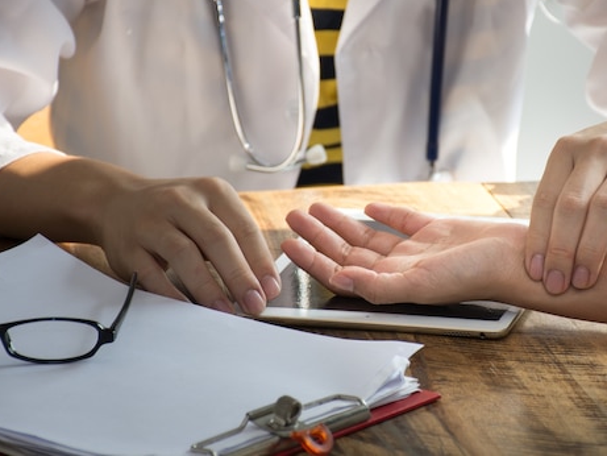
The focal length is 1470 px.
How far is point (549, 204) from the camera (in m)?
1.098
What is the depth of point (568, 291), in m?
1.067
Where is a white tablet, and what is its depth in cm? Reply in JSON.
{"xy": [389, 316], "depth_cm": 104.4}
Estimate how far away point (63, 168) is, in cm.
124.4
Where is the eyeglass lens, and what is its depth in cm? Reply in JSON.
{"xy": [53, 339], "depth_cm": 97.2}
